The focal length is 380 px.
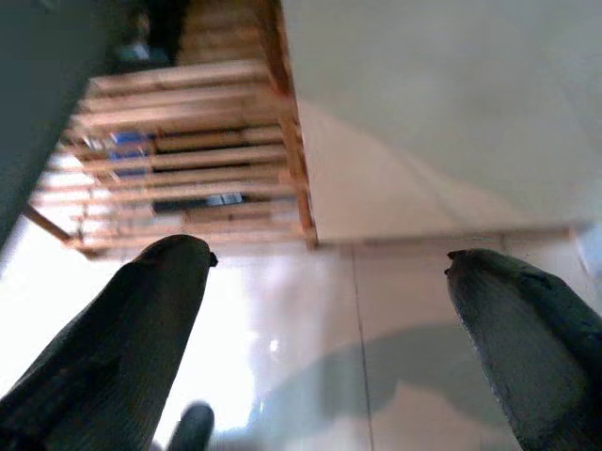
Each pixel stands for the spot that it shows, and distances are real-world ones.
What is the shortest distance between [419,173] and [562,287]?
0.520 meters

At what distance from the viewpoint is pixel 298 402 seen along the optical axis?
0.679 meters

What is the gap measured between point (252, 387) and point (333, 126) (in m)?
0.496

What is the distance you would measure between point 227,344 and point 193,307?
0.696 m

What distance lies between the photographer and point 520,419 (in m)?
0.074

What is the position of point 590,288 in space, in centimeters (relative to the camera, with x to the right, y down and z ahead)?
(56.1, 13.0, 72.8)

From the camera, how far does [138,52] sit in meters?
0.526

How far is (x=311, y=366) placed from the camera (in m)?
0.703

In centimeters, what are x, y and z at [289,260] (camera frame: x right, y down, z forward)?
(-2.2, 8.2, 79.7)

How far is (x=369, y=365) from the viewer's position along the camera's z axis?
2.270 ft

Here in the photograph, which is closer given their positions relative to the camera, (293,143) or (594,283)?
(293,143)

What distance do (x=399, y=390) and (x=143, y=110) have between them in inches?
24.38

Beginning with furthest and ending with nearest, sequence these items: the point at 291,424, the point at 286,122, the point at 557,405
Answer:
the point at 291,424 > the point at 286,122 > the point at 557,405

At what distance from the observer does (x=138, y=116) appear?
0.541 m

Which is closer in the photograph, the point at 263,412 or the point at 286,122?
the point at 286,122

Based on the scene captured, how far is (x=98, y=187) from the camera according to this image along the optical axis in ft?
2.730

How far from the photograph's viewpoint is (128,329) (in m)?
0.063

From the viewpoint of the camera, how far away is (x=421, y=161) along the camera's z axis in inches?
21.40

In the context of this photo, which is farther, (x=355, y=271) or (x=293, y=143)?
(x=355, y=271)

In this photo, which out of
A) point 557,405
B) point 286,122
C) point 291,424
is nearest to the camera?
point 557,405

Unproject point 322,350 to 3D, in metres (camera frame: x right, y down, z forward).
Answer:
(0.042, 0.243, 0.714)

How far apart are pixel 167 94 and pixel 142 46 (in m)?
0.071

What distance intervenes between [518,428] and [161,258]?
81 millimetres
